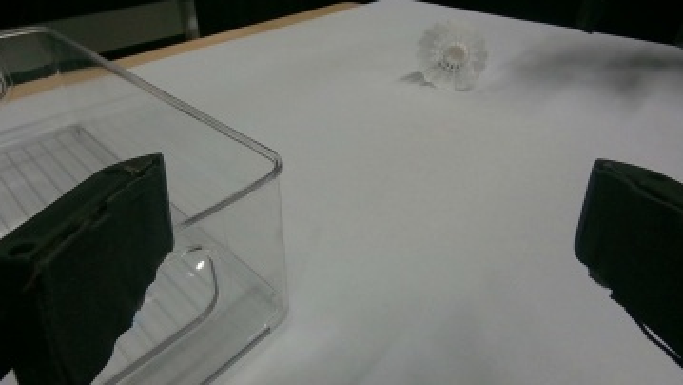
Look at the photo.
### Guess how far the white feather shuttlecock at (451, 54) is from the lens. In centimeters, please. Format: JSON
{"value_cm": 39.2}

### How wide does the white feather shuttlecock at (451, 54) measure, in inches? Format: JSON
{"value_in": 2.4}

